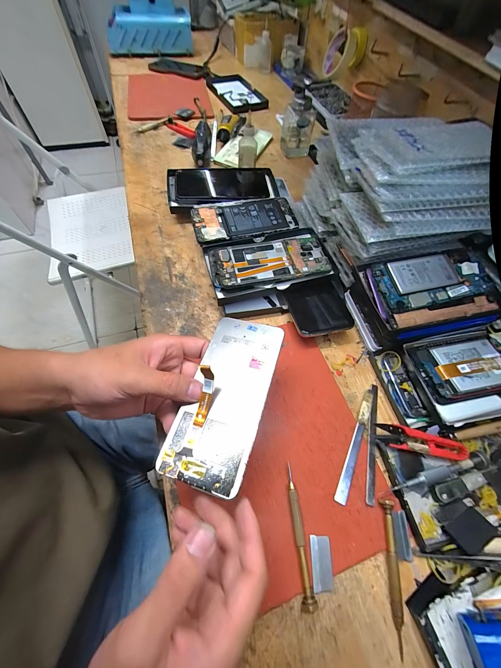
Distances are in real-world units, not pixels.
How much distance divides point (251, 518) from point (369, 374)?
0.723ft

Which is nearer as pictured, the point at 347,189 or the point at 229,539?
the point at 229,539

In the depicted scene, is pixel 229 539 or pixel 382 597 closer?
pixel 229 539

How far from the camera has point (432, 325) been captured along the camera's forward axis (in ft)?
1.041

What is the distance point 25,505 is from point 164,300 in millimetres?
267

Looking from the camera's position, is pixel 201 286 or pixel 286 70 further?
pixel 286 70

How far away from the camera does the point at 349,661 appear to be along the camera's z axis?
22.2cm

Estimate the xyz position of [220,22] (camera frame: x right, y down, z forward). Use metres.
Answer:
(-0.080, -0.849, 0.709)

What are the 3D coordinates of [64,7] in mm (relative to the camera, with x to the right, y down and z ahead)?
(-1085, -1907, 1527)

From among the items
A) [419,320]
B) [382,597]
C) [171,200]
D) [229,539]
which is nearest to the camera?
[229,539]

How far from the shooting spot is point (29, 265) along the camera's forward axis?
1.232 meters

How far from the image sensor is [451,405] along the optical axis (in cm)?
29.5

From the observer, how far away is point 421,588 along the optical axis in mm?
242

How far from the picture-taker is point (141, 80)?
68.3 centimetres

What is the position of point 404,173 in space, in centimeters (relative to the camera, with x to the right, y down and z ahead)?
(15.9, -16.6, 27.1)

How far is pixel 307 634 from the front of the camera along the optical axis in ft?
0.749

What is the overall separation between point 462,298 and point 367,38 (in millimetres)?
572

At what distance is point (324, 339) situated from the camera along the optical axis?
0.361 meters

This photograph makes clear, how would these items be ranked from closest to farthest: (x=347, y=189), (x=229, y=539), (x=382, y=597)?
1. (x=229, y=539)
2. (x=382, y=597)
3. (x=347, y=189)

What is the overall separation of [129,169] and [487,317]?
25.54 inches

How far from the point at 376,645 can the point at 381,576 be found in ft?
0.149

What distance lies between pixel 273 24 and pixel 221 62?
17.1 centimetres

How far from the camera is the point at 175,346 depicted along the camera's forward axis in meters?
0.262
